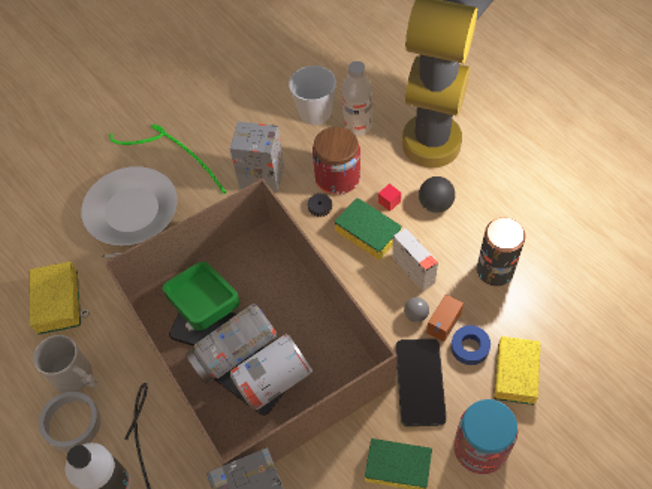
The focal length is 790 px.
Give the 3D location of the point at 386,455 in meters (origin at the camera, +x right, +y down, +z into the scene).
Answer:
(0.092, 0.321, 1.179)

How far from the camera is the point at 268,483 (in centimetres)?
104.2

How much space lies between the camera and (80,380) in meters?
1.275

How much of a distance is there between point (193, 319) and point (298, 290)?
7.48 inches

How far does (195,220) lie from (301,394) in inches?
13.41

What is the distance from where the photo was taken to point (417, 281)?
1.354m

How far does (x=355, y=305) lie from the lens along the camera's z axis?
48.11 inches

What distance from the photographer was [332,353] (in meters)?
1.301

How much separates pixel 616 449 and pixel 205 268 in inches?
29.21

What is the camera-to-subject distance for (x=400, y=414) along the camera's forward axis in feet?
4.073

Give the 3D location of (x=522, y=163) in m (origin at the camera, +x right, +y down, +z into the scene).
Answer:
(0.374, -0.153, 1.495)

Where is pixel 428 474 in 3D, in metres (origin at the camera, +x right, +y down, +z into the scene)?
(0.154, 0.346, 1.160)

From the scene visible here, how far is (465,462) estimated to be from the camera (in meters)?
1.166

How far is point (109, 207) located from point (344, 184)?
1.449 feet

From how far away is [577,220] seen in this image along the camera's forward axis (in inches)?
55.94

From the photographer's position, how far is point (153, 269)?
1363 mm
